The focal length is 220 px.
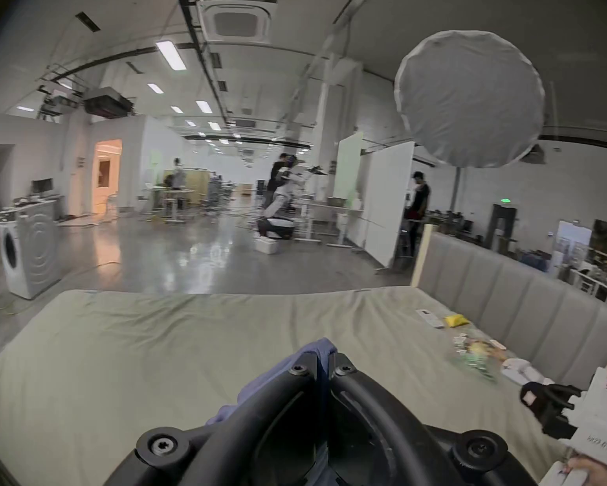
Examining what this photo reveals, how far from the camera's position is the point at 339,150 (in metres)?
4.604

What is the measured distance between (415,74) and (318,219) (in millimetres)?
4819

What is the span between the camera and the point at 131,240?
3.198 m

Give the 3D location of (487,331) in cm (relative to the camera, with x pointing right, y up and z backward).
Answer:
(84.2, -39.8, -73.7)

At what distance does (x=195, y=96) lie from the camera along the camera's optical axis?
5.476 m

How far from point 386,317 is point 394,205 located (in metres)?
2.351

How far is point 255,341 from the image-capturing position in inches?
25.70

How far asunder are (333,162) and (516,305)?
5.683 meters

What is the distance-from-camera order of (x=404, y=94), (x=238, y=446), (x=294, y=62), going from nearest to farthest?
1. (x=238, y=446)
2. (x=404, y=94)
3. (x=294, y=62)

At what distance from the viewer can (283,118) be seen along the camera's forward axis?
6957mm

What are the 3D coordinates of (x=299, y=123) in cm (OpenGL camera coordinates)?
(-19.0, 393.0, -672.4)

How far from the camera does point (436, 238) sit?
1.127 m

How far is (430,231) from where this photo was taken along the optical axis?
1.179 m

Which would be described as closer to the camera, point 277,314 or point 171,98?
point 277,314

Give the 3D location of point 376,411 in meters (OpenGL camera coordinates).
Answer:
(0.023, -0.055, -0.056)

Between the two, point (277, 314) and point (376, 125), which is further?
point (376, 125)

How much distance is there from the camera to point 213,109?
6056 millimetres

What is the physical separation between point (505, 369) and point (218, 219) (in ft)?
19.007

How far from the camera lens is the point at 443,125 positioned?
0.987m

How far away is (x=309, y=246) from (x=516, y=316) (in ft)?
11.056

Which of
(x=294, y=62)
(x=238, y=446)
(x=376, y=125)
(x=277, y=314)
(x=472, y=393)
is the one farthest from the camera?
(x=376, y=125)

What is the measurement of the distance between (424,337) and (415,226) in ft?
12.128
